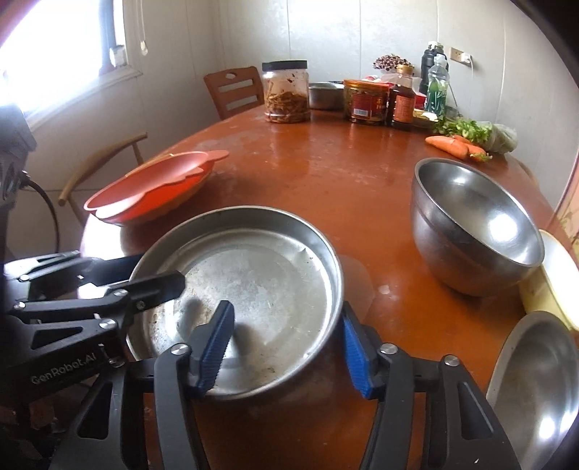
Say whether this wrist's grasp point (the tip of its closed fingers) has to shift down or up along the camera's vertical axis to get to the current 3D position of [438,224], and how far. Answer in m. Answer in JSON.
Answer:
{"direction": "up", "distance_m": 0.049}

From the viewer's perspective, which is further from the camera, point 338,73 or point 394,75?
point 338,73

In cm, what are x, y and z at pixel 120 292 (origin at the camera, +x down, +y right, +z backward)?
(2.2, -8.2, -8.7)

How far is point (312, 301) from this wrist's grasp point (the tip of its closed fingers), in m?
0.016

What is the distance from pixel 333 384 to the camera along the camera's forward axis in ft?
0.327

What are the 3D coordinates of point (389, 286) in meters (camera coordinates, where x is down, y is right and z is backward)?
(0.027, 0.071, -0.139)

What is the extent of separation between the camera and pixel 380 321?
4.82 inches

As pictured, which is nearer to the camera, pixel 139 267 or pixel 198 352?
pixel 198 352

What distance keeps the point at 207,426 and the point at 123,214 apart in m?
0.154

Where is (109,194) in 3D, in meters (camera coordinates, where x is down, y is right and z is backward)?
(-0.064, -0.211, -0.202)

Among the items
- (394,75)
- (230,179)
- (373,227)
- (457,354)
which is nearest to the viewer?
(457,354)

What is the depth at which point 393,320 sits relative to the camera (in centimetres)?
12.2

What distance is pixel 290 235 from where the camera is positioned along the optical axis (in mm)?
162

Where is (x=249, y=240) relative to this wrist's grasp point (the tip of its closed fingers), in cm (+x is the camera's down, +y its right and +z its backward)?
(-4.2, -2.8, -4.0)

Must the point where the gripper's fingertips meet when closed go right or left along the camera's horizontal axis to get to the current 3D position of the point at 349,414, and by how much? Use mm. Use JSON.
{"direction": "right", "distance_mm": 31}

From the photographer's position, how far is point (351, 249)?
0.539 feet

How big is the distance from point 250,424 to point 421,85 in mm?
893

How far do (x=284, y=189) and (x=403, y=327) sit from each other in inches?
6.65

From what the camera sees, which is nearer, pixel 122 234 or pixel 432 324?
pixel 432 324

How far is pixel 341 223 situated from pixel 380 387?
142mm

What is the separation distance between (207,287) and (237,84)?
52.82 inches

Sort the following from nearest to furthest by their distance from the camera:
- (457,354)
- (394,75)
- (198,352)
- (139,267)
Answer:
(198,352)
(457,354)
(139,267)
(394,75)

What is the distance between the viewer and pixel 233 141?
34.8cm

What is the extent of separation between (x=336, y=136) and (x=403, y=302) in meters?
0.305

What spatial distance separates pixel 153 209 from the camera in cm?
16.9

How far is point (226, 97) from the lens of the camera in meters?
0.935

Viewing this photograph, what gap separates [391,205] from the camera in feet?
0.659
